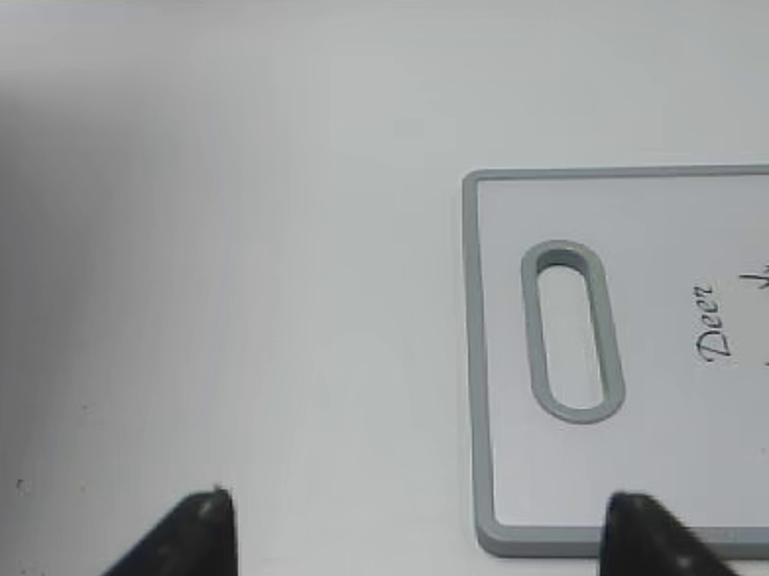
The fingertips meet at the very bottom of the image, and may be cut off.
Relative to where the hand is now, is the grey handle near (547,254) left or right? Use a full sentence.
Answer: From the hand's current position, the grey handle near (547,254) is to the right.
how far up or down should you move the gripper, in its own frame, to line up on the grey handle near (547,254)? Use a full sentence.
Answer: For the arm to point straight at the grey handle near (547,254), its up/down shift in the gripper frame is 72 millimetres down.
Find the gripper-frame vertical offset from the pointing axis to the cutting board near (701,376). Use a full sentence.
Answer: The gripper's vertical error to the cutting board near (701,376), expressed in its own frame, is 107 millimetres down.
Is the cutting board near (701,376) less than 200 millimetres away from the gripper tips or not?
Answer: no
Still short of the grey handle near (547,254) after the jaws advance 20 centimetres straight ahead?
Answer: yes
